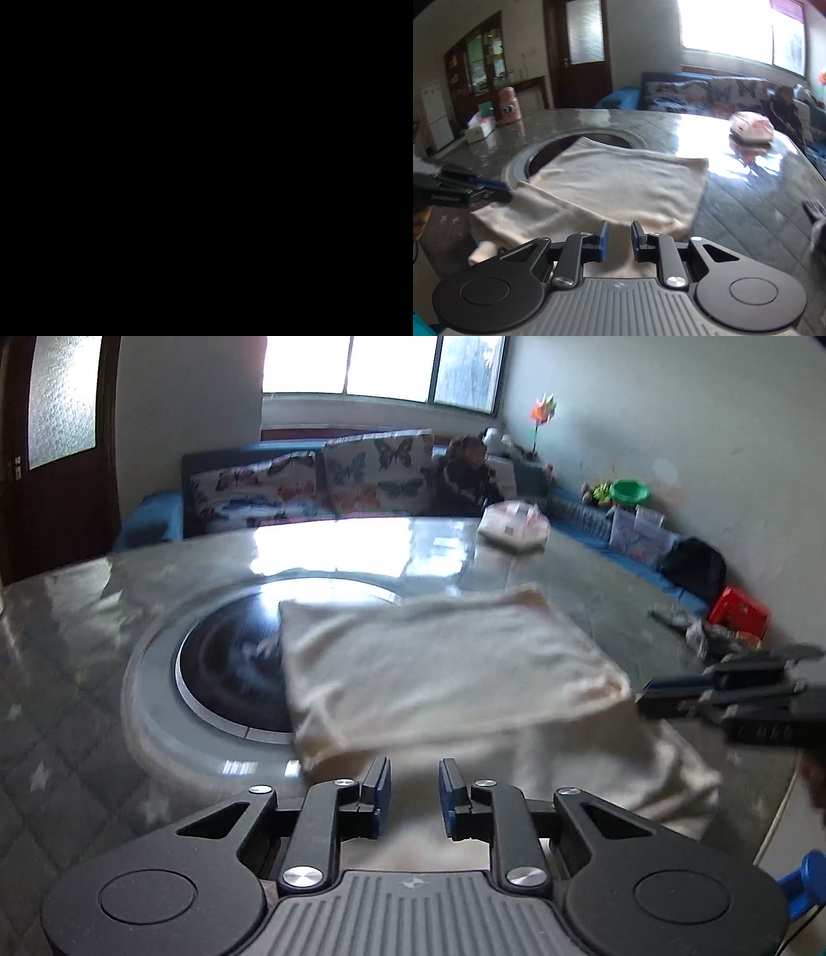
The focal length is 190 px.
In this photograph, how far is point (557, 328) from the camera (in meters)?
0.033

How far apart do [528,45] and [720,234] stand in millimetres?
2882

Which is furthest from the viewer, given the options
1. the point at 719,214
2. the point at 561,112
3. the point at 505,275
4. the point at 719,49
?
the point at 719,49

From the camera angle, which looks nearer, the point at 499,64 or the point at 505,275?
the point at 505,275

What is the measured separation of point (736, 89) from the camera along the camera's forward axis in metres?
1.402

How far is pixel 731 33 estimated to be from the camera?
167.7cm

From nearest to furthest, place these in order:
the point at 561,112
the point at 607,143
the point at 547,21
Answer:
the point at 607,143 < the point at 561,112 < the point at 547,21

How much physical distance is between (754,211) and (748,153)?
202 mm

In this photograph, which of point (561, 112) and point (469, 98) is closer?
point (561, 112)

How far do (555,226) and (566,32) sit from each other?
2728 mm

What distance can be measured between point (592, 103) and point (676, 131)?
6.959 feet

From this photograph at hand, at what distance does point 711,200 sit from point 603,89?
2.270 m

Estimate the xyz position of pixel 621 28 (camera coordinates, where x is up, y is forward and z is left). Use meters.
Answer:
(1.613, 1.583, -0.012)

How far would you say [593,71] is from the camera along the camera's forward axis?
2.117 metres

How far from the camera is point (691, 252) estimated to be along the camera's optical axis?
0.272 feet

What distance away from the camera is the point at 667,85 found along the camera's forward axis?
161.9cm

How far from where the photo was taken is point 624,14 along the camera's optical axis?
1.476 metres

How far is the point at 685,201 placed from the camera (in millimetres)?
245

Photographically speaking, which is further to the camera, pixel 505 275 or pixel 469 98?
pixel 469 98

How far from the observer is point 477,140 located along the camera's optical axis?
0.552 metres

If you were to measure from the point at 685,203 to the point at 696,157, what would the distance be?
0.152 metres

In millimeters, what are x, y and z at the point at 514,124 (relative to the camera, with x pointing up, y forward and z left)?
(215, 649, 414)

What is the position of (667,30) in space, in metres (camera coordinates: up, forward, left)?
(1.531, 1.492, -0.490)
